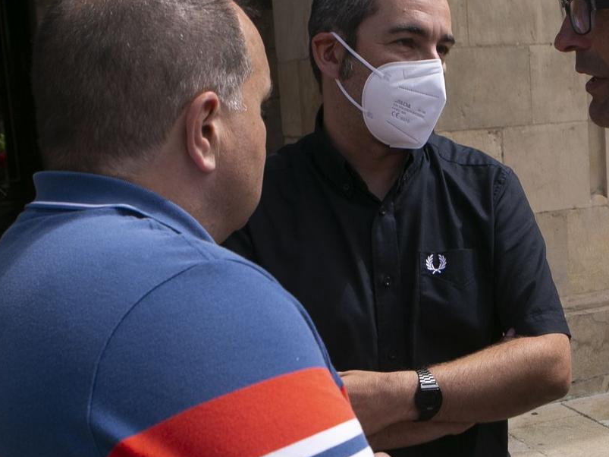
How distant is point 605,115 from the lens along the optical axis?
64.6 inches

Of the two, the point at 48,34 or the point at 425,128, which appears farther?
the point at 425,128

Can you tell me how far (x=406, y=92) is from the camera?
217 centimetres

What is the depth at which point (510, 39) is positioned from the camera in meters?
4.98

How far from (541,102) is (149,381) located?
4443 mm

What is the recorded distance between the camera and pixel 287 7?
522cm

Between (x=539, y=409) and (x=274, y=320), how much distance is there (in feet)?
14.6

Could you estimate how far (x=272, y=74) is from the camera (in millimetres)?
9347

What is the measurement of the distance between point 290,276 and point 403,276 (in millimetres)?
253

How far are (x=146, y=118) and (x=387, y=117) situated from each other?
40.9 inches

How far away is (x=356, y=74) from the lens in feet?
7.27

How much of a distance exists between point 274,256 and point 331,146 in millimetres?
314

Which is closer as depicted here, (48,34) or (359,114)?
(48,34)

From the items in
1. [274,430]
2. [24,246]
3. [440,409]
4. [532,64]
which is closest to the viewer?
[274,430]

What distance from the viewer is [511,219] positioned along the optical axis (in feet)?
6.99

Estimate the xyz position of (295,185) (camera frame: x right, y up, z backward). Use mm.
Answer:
(-17, 98, -2198)

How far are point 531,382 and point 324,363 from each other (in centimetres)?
104

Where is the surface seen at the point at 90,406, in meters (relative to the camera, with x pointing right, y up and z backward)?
(-0.21, -0.18, -0.98)

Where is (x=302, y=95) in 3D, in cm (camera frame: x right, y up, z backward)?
(0, 72, -518)

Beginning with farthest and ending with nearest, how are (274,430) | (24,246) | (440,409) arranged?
(440,409) → (24,246) → (274,430)

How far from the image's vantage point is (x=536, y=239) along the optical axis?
216 cm

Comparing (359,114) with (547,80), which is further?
(547,80)

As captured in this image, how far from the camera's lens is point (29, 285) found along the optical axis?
1078 millimetres
